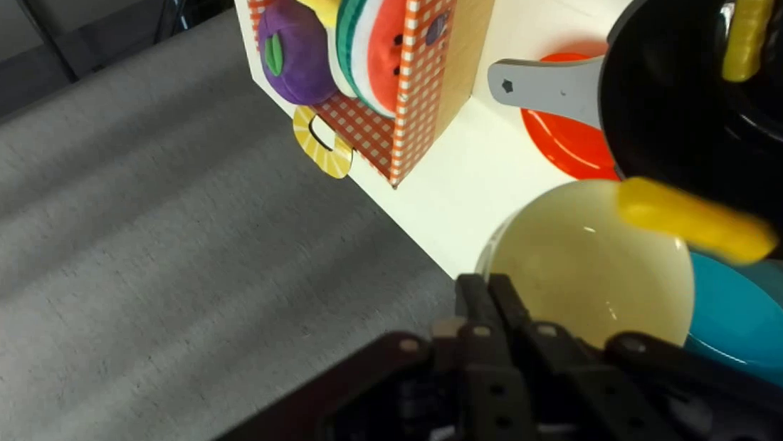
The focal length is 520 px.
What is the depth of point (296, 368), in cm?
102.8
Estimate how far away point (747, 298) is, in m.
0.322
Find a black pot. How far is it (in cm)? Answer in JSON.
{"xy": [673, 140], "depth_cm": 24.2}
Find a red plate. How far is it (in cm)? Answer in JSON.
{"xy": [571, 144], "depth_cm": 35.9}
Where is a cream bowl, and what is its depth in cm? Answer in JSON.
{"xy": [589, 268], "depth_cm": 18.7}
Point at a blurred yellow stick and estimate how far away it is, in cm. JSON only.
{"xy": [699, 222], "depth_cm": 18.1}
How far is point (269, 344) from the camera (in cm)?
104.3
